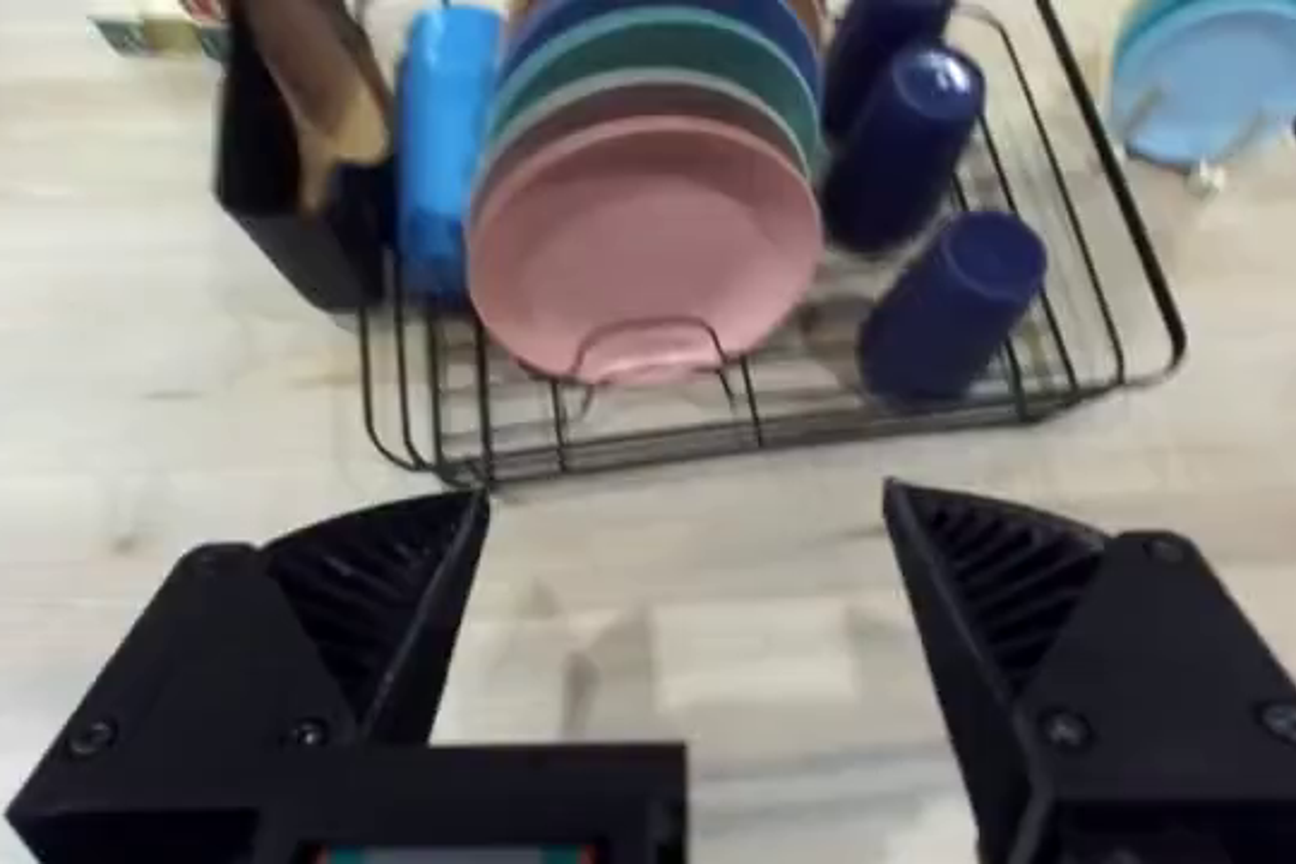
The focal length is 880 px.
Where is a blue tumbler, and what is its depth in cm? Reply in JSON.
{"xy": [862, 61], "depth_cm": 51.3}
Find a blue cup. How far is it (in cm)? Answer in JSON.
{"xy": [937, 327], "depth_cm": 43.8}
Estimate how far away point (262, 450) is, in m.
0.481
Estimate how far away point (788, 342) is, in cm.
53.0
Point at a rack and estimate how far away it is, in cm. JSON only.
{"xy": [478, 421], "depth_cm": 49.5}
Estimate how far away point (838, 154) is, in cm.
52.4
